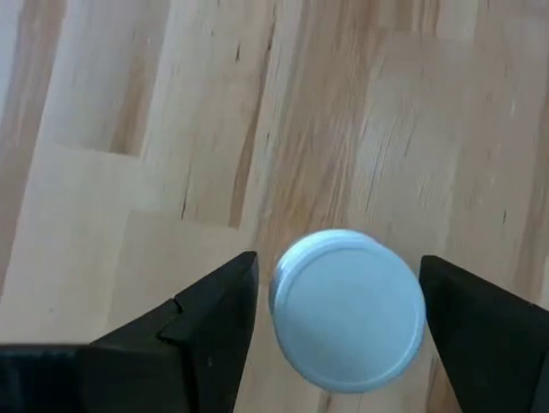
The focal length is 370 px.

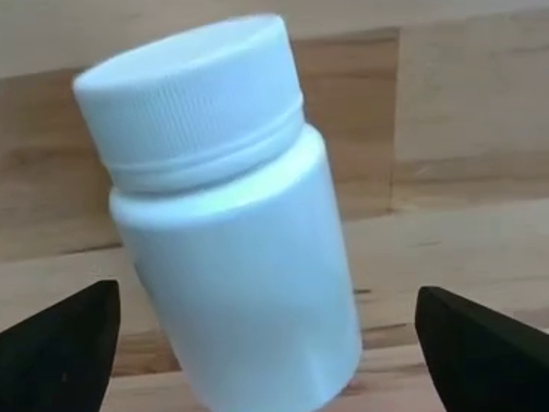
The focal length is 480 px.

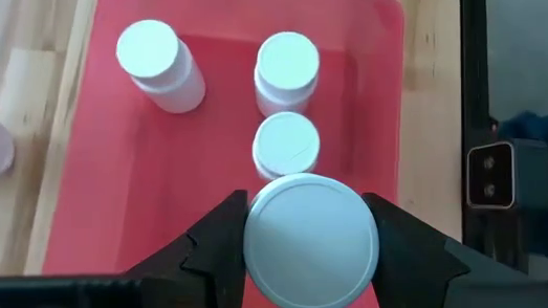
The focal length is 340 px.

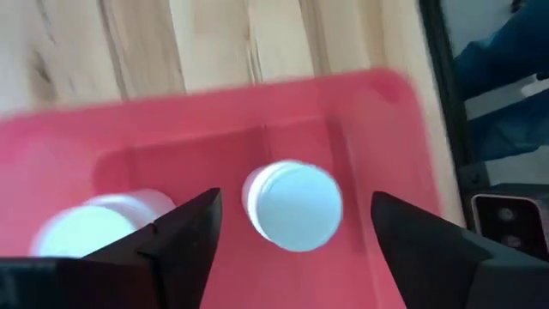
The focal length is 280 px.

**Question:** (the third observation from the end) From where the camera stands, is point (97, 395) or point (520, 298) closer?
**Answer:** Point (97, 395) is nearer.

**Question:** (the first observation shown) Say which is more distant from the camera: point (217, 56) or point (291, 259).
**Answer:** Looks like point (217, 56).

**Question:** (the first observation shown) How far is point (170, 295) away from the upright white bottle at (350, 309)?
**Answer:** ~9.6 cm

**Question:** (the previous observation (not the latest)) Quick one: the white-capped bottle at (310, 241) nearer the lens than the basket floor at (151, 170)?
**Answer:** Yes.

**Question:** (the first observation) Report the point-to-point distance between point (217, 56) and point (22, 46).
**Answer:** Somewhere around 8.3 cm.

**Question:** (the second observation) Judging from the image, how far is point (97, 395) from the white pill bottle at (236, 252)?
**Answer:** roughly 4.4 cm

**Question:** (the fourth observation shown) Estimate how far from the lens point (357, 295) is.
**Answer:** 19.0 cm or so.

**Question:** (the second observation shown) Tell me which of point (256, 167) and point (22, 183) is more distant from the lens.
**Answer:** Point (22, 183), I'd say.

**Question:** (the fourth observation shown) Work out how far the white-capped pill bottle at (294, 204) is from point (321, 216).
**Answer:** Looks like 1.2 cm.

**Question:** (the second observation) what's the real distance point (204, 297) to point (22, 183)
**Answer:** Roughly 5.7 cm in a straight line.

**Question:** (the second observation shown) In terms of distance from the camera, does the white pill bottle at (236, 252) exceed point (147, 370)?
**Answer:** No.

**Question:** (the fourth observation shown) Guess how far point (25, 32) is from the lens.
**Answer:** Estimated at 16.6 cm.

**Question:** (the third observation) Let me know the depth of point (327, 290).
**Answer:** 8.5 cm or so.

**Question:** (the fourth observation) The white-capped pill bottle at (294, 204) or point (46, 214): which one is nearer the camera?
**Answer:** The white-capped pill bottle at (294, 204), by the look of it.

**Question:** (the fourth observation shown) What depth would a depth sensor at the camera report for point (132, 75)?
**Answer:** About 17.5 cm.

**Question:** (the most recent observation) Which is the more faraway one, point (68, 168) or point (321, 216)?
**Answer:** Point (68, 168) sits farther back.

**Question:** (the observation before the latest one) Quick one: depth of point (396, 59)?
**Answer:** I'd say 19.9 cm.

